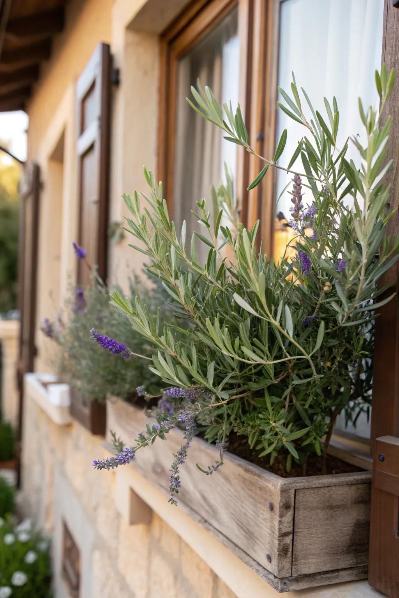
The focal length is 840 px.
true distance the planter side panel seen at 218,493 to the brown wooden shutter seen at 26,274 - 2.5 m
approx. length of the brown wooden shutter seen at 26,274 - 1.4 m
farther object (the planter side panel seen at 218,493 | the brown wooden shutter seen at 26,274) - the brown wooden shutter
